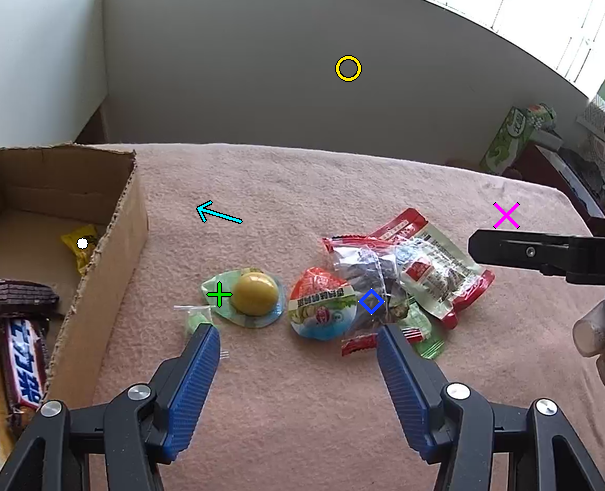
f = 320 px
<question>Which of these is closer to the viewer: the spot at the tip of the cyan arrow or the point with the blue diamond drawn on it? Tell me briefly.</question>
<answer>The nearer one is the point with the blue diamond drawn on it.</answer>
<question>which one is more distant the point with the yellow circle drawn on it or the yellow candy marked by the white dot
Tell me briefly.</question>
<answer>I'd go with the point with the yellow circle drawn on it.</answer>
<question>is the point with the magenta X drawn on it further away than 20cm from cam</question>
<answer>Yes</answer>
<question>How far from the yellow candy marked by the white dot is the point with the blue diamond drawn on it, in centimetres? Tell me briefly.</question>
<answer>Just about 19.0cm.</answer>
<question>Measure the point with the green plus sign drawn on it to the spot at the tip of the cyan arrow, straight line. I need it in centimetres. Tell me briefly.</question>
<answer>That's roughly 7.9cm.</answer>
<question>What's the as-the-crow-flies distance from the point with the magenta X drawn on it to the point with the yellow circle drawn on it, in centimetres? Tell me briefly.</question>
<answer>Close to 51.8cm.</answer>
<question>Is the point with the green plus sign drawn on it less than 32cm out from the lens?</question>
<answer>Yes</answer>
